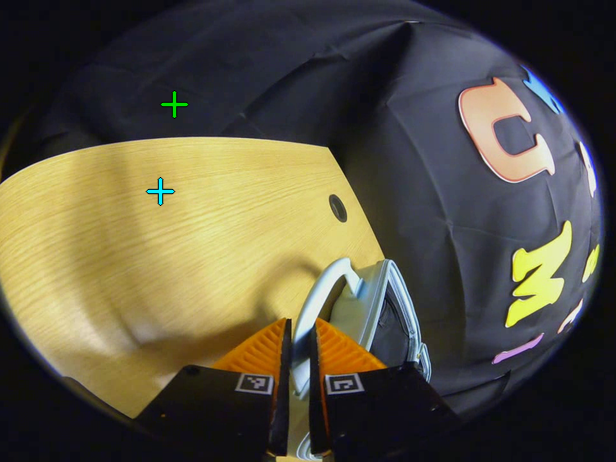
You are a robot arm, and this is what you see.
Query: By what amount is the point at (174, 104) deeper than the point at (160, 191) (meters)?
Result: 0.213 m
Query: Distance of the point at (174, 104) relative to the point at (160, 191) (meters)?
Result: 0.440 m
